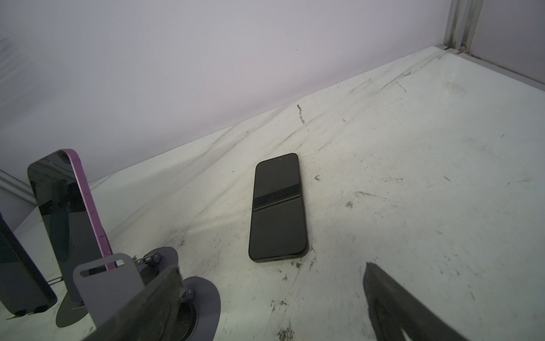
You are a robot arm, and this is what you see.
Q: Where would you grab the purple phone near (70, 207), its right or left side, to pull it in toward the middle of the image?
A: Right
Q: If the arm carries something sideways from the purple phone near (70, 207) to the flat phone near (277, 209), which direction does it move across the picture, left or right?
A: Right
